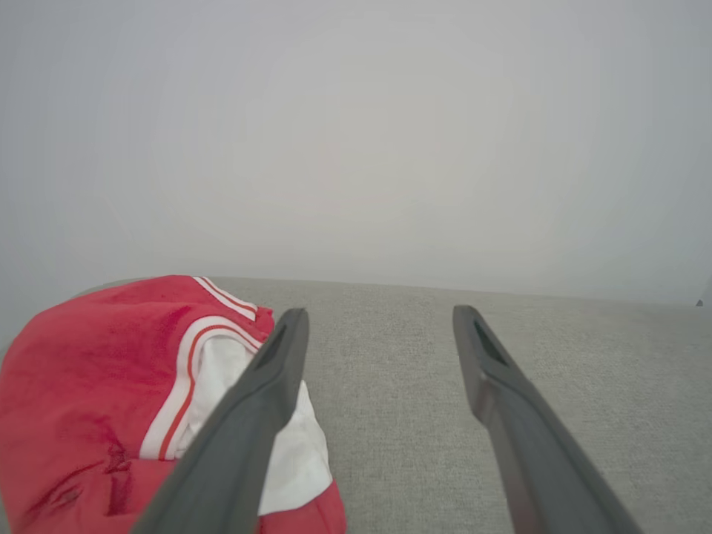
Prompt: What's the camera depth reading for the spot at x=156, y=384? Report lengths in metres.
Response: 0.228 meters.

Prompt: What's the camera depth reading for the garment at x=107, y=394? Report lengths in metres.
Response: 0.215 meters.

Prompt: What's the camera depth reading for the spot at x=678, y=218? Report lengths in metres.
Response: 0.593 meters.

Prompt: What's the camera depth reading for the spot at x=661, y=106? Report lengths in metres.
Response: 0.509 meters.

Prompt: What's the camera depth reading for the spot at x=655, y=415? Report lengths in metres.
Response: 0.265 meters.

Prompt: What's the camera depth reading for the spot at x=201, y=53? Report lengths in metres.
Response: 0.466 meters.

